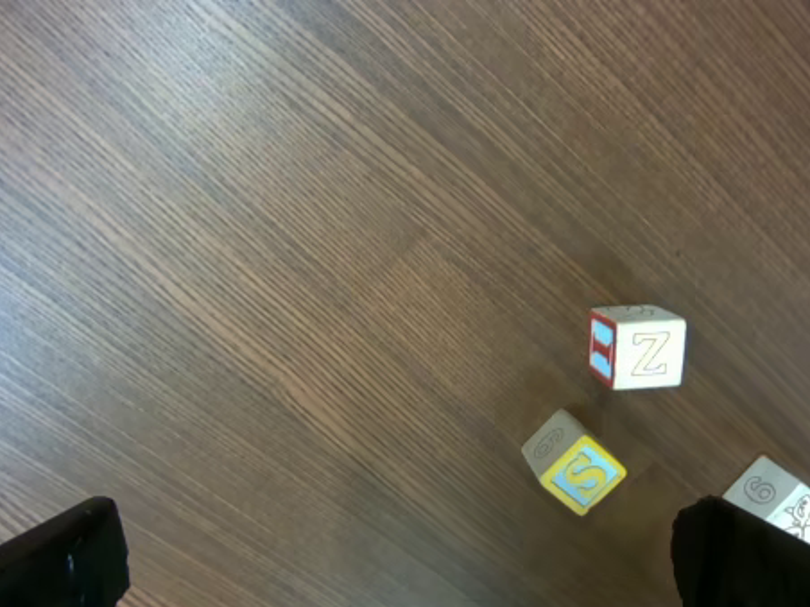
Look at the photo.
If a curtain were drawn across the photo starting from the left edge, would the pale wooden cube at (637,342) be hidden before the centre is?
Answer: no
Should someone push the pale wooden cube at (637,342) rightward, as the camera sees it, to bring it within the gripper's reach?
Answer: no
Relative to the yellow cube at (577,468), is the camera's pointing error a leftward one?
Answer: yes
